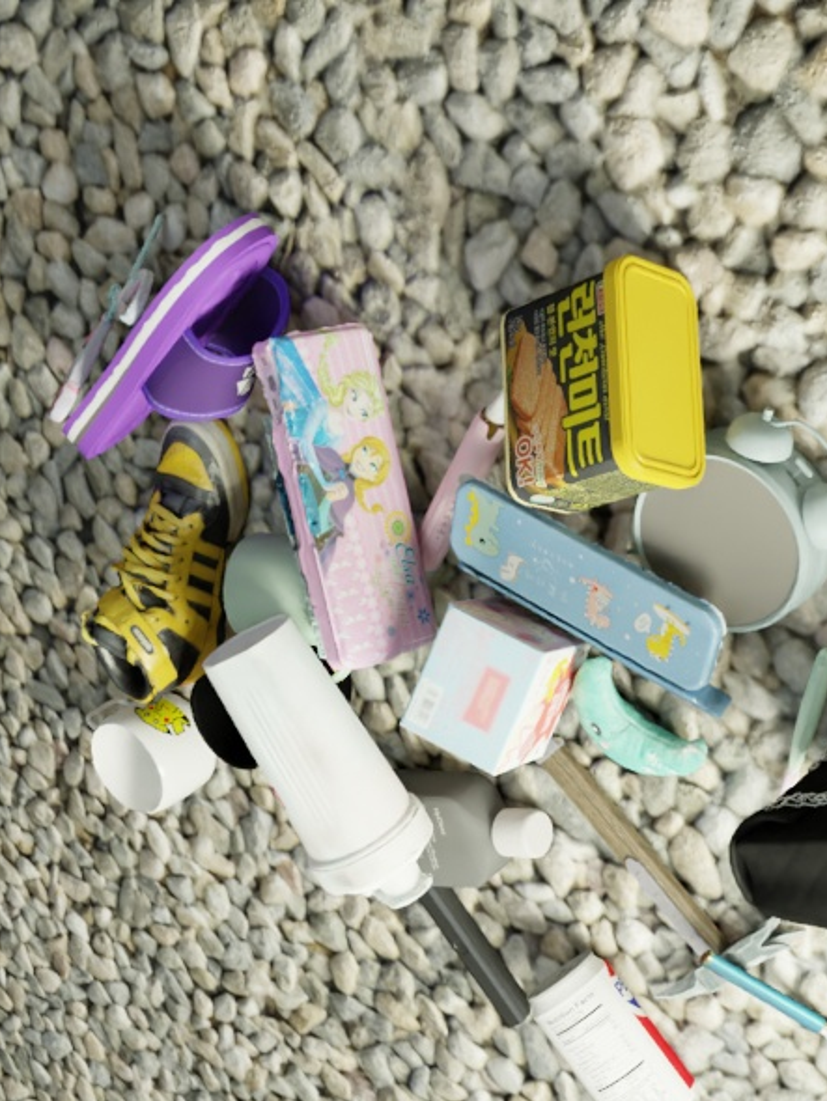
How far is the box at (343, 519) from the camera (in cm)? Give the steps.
Edge pixels: (308, 331), (384, 663)
True span parallel to the image plane ≈ 23.7 cm
Span in pixels = sqrt((384 - 308)^2 + (663 - 331)^2) = 341 px
Focal length ≈ 1710 px
Depth = focal length * true span / span in pixels = 1710 * 23.7 / 341 = 118.8 cm
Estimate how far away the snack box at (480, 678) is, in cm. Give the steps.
Edge pixels: (525, 612), (462, 762)
True span parallel to the image plane ≈ 11.0 cm
Span in pixels = sqrt((525 - 462)^2 + (762 - 612)^2) = 163 px
Depth = focal length * true span / span in pixels = 1710 * 11.0 / 163 = 115.4 cm
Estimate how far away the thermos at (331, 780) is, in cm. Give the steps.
Edge pixels: (258, 626), (401, 906)
True span parallel to the image plane ≈ 22.9 cm
Span in pixels = sqrt((401 - 258)^2 + (906 - 626)^2) = 314 px
Depth = focal length * true span / span in pixels = 1710 * 22.9 / 314 = 124.7 cm
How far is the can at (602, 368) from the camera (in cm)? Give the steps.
Edge pixels: (608, 263), (608, 504)
True span parallel to the image plane ≈ 14.4 cm
Span in pixels = 504 - 263 = 241 px
Depth = focal length * true span / span in pixels = 1710 * 14.4 / 241 = 102.2 cm
